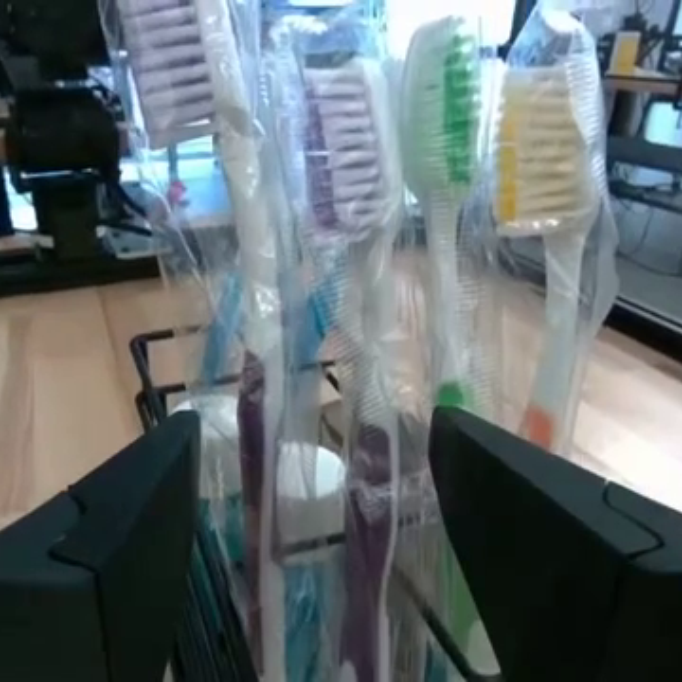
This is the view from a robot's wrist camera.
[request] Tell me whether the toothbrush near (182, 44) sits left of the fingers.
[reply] Yes
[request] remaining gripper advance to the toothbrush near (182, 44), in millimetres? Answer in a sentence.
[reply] Along the tool axis, the toothbrush near (182, 44) sits beyond the tool tip by 20 mm.
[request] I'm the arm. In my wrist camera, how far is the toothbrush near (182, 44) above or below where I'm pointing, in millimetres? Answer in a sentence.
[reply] To line the gripper up with the toothbrush near (182, 44) in its own frame, it must move 65 mm up.
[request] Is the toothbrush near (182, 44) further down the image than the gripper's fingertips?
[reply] No.
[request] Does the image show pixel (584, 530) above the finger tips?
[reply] No.
